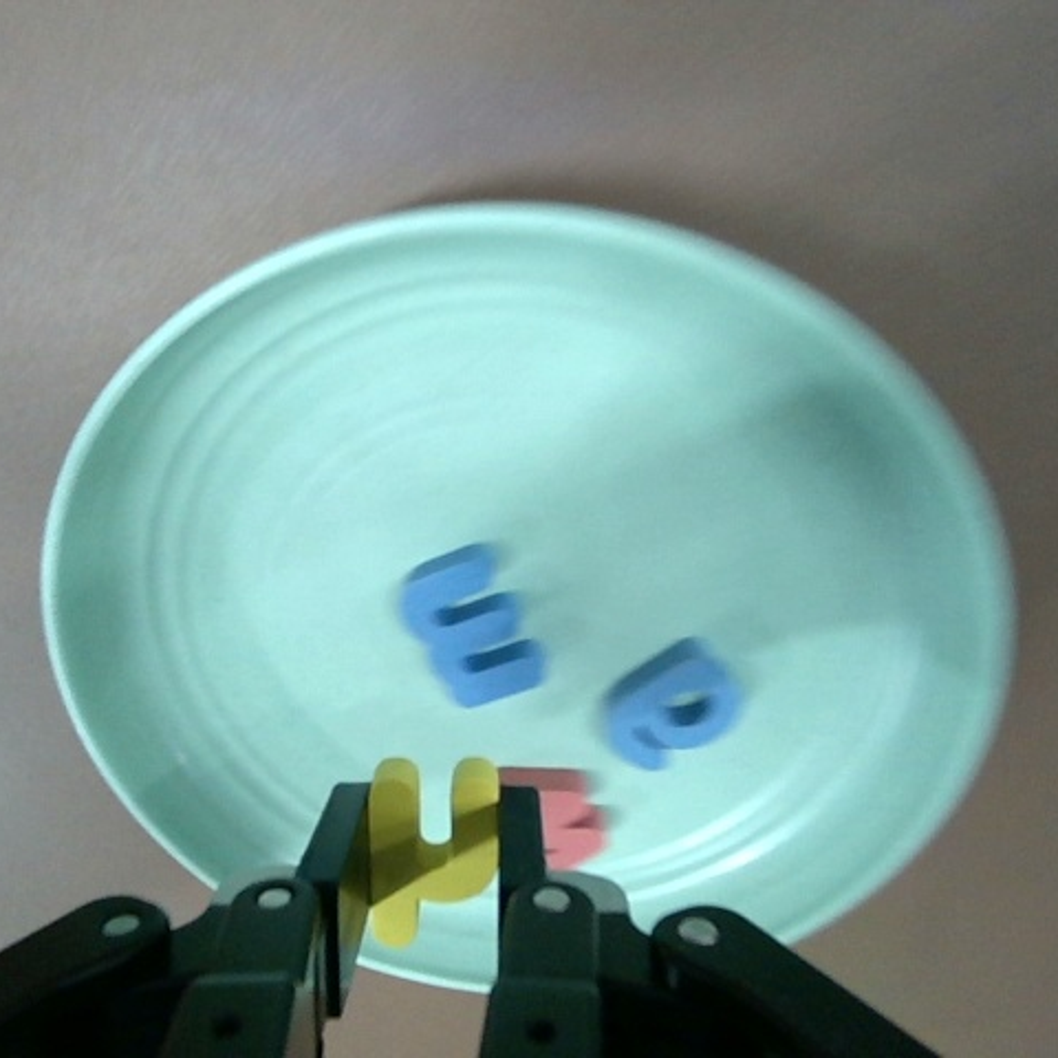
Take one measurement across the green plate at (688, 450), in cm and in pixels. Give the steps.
True size ≈ 18.6 cm
Opposite edges: (50, 511), (1011, 606)
Size in pixels = √((1011 - 50)² + (606 - 511)²) = 966 px
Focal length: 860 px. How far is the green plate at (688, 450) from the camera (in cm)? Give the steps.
Depth = focal length · true size / size in pixels = 860 · 18.6 / 966 = 16.6 cm
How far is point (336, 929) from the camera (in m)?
0.126
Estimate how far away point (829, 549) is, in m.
0.180
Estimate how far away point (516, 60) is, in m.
0.150
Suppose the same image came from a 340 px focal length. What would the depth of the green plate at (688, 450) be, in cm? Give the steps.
Depth = focal length · true size / size in pixels = 340 · 18.6 / 966 = 6.5 cm
